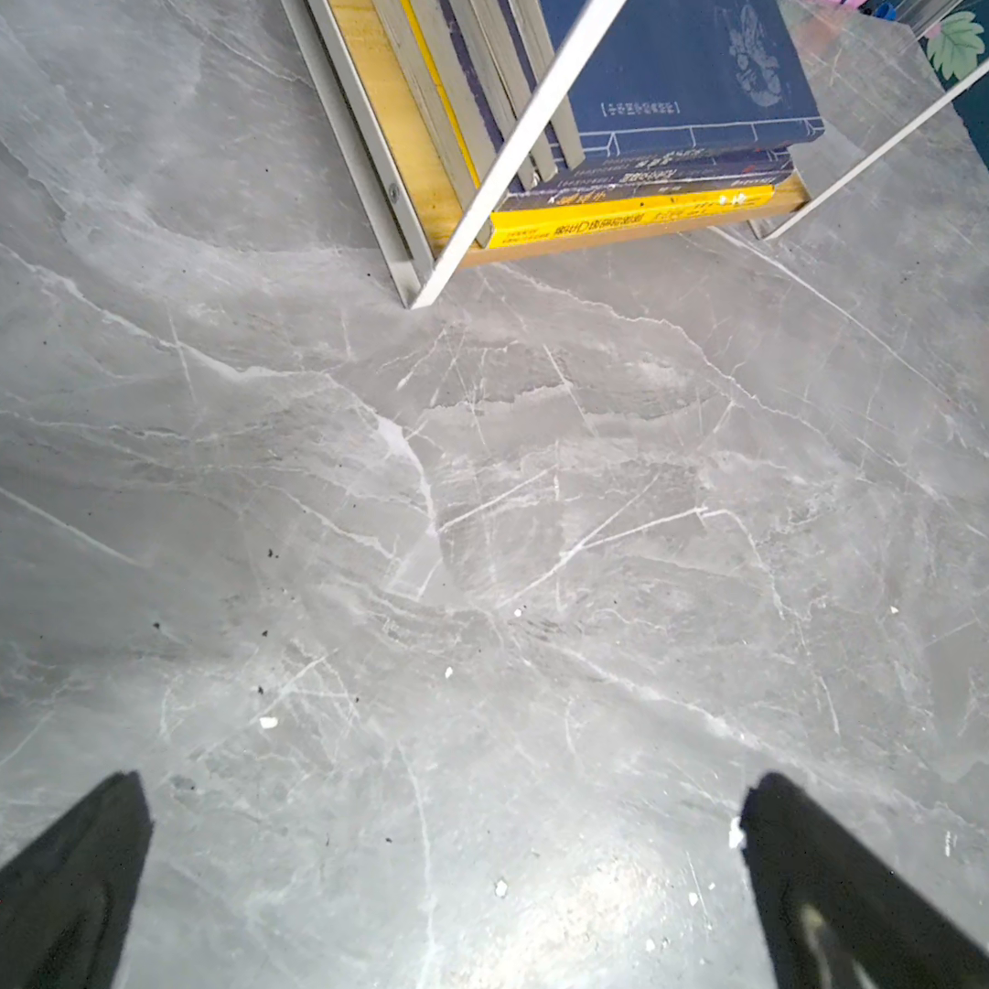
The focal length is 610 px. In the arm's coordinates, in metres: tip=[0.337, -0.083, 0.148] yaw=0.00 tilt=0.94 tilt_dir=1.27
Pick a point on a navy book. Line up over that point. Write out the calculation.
Navy book: at (690, 81)
Where the gripper would land: (293, 783)
Error right in the picture: about 0.131 m
Error up in the picture: about 0.264 m
Picture right, in the arm's axes = (cos(yaw), sin(yaw)) = (cos(0.00), sin(0.00)) = (1.000, 0.000)
Picture up, in the arm's axes = (-sin(yaw), cos(yaw)) = (0.000, 1.000)
Move = error right * picture right + error up * picture up = 0.131 * (1.000, 0.000) + 0.264 * (0.000, 1.000) = (0.131, 0.264) m
Goal = tip + move = (0.337, -0.083) + (0.131, 0.264) = (0.468, 0.181) m
Distance to move = sqrt(0.131^2 + 0.264^2) = 0.295 m
Already lined up (within 0.02 m)? 0.295 >= 0.02, so no
